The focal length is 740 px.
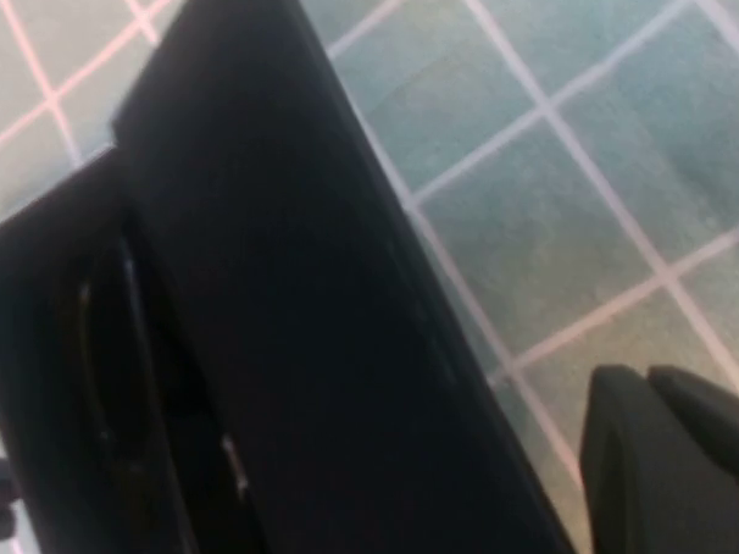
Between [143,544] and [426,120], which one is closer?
[143,544]

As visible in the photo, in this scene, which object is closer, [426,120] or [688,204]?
[688,204]

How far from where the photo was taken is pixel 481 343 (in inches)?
8.03

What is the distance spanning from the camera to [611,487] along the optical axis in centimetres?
10.5

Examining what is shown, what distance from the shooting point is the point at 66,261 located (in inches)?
7.82

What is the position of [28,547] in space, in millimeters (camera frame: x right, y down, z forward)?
(-99, 78, 214)

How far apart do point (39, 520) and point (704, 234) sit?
186mm

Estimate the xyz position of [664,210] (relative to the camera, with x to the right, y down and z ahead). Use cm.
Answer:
(7.5, -1.7, 19.1)

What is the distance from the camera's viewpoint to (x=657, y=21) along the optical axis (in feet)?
0.651

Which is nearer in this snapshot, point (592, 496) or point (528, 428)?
point (592, 496)

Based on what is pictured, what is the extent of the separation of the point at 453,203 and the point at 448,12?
0.057 meters

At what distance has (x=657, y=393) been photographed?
0.345 ft

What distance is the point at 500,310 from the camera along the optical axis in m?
0.203

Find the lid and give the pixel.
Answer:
[292,288]

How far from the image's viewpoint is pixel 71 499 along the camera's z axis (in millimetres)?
191

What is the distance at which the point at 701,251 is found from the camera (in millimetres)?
187

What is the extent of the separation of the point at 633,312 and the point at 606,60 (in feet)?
0.224

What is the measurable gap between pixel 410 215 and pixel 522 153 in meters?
0.036
